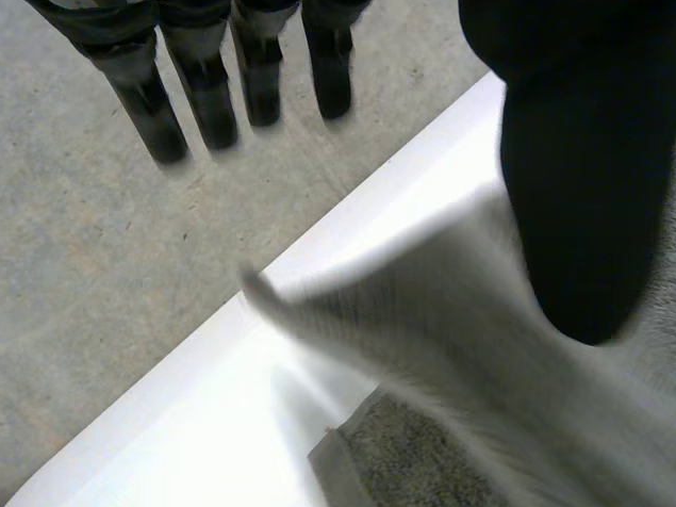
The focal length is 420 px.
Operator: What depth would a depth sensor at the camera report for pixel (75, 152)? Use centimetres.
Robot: 48.0 centimeters
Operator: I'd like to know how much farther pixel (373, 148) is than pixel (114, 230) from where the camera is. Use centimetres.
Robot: 12.8 centimeters
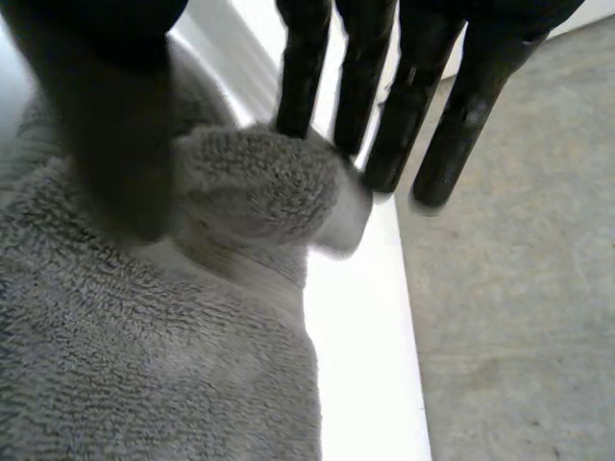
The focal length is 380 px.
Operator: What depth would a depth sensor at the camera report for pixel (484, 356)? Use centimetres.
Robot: 59.5 centimeters
